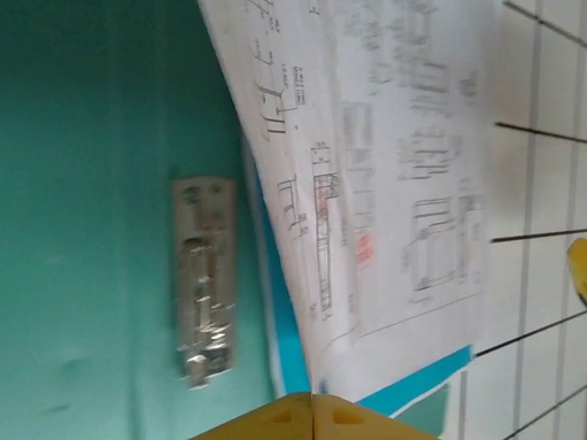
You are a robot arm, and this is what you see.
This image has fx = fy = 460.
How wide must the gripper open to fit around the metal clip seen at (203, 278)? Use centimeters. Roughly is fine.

Around 3 cm across.

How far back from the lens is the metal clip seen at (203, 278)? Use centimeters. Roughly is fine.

22 cm or so.

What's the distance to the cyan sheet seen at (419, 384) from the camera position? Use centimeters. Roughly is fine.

34 cm or so.

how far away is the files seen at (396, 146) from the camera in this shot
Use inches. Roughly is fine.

I'd say 12 in.

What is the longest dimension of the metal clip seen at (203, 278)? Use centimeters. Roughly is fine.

Roughly 10 cm.

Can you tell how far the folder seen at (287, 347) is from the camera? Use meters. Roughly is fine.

Roughly 0.26 m.

